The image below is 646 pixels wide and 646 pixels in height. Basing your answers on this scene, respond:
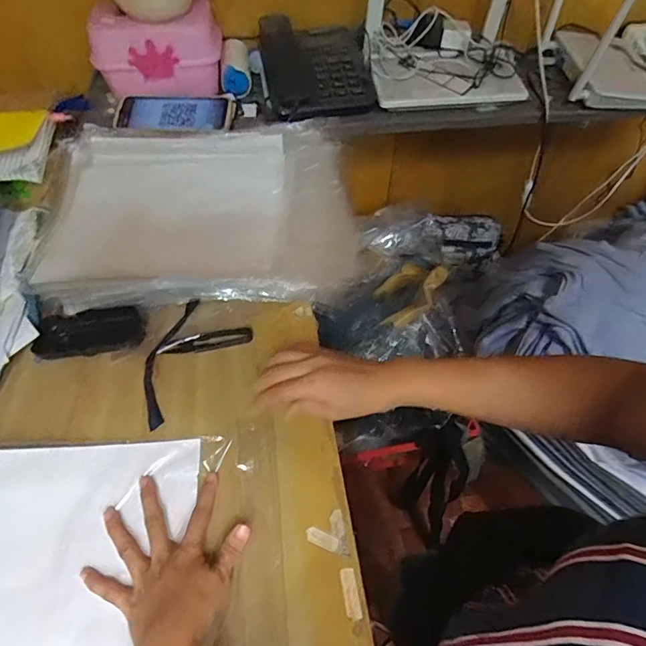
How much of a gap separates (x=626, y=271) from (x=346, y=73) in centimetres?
51.4

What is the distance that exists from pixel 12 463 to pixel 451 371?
0.405 meters

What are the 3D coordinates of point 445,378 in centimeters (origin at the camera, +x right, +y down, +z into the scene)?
(10.4, 4.7, 38.8)

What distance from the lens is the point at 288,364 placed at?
405 millimetres

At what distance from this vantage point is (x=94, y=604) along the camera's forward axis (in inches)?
14.64

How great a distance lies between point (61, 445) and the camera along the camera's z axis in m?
0.438

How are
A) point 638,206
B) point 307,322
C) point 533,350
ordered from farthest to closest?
point 638,206, point 533,350, point 307,322

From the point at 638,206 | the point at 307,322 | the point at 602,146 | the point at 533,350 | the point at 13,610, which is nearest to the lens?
the point at 13,610

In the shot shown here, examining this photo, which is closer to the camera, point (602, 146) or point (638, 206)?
point (602, 146)

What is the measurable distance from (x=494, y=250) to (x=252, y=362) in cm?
77.6

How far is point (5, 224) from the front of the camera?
1.816 feet

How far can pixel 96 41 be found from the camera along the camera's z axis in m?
0.619

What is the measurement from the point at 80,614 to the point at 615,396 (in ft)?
1.467

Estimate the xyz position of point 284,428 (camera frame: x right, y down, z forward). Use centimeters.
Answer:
(-3.8, 10.4, 45.2)

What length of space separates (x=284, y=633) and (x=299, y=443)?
0.154 m

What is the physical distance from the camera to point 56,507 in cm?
40.9

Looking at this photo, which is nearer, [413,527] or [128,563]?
[128,563]

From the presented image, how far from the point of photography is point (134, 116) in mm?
657

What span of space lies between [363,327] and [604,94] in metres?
0.543

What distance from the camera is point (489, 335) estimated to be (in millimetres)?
753

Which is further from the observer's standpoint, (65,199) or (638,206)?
(638,206)

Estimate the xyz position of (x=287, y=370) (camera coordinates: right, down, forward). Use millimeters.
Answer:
(-31, 42, 399)

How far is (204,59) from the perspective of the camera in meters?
0.665
